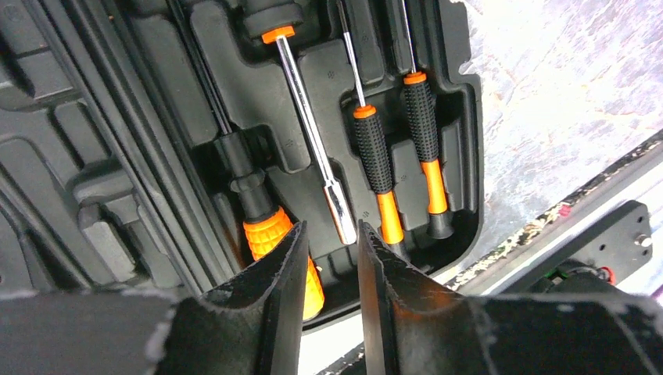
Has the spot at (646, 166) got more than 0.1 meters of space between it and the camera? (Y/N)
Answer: Y.
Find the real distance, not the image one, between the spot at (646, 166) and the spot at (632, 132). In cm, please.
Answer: Around 4.5 centimeters.
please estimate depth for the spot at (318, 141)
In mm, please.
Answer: Around 157 millimeters.
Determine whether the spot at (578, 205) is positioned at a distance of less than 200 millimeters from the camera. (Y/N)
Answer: N.
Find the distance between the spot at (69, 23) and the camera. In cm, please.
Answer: Around 11.4 centimeters.
